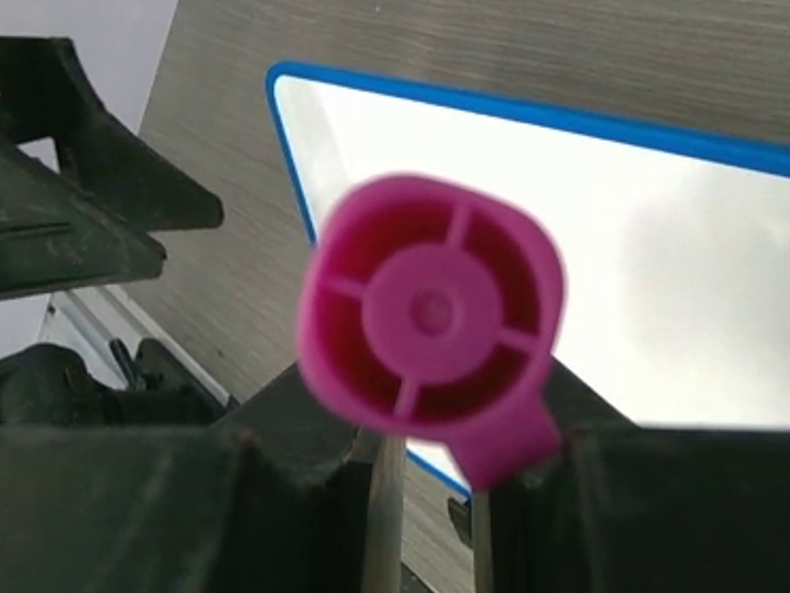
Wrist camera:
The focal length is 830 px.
Is the pink marker's width under 3cm? Return a boolean.
true
What depth would a depth sensor at the camera report for the pink marker? Reply in plain English.
6.1cm or so.
